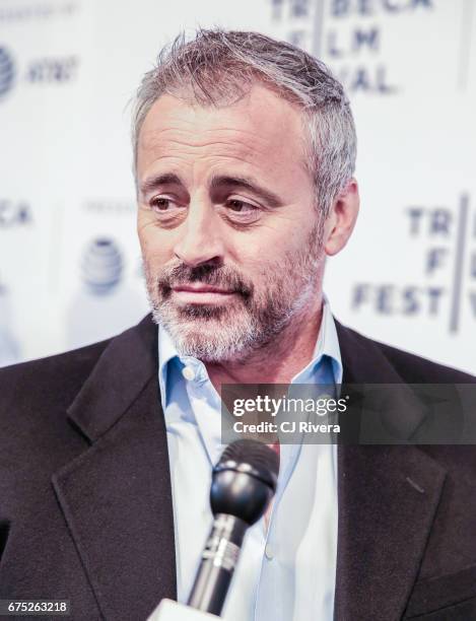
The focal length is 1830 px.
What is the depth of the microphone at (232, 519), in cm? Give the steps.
Edges: (252, 439), (217, 616)
True size parallel to the image plane: about 10.9 cm
Size in the image = sqrt((252 - 217)^2 + (616 - 439)^2) = 180 px
Distance from the camera = focal length * true size / size in the image = 1830 * 10.9 / 180 = 110.8 cm
